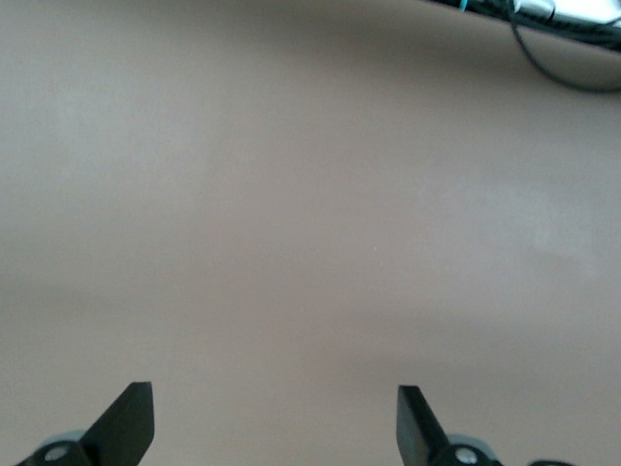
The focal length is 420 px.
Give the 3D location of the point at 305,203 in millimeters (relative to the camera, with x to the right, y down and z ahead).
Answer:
(-7, -40, 572)

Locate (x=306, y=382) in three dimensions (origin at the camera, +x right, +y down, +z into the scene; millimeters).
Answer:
(-6, 212, 586)

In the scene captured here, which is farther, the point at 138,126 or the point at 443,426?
the point at 443,426

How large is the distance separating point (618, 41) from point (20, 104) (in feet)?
2.65

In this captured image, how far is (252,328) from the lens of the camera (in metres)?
0.58

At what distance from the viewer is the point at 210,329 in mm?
573

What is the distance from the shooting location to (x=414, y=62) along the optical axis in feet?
1.87

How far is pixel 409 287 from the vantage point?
0.59 meters

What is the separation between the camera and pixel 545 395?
1.985ft

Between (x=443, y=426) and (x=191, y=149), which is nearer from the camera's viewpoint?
(x=191, y=149)

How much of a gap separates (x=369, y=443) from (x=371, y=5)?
2.003ft

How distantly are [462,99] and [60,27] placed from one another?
0.54 meters

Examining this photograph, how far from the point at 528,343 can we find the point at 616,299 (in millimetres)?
144

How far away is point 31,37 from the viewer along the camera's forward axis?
53.6cm

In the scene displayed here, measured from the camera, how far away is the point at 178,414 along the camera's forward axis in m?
0.58

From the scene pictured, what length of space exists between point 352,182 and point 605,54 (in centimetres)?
39.5

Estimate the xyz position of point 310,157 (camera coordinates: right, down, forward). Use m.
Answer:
(0.000, -0.102, 0.569)

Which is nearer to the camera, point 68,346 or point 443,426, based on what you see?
point 68,346

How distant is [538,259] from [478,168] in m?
0.16

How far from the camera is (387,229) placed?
58.1 centimetres

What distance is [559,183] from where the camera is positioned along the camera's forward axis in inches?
23.28
